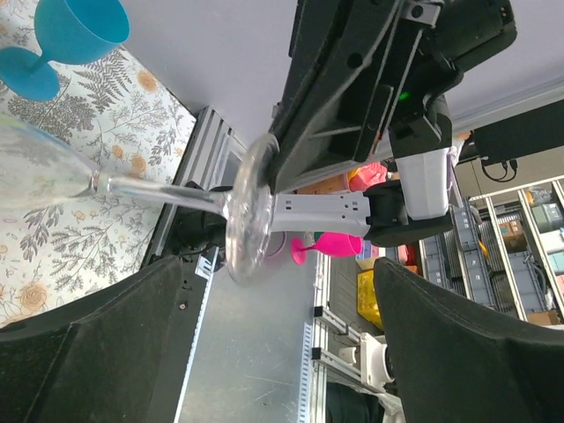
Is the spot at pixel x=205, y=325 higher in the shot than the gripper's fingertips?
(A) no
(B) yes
A

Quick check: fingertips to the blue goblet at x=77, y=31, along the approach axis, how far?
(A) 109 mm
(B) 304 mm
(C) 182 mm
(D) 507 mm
B

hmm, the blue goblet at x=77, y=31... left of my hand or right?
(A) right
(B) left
B

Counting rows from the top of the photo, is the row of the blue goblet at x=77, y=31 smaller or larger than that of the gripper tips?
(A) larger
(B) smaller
B

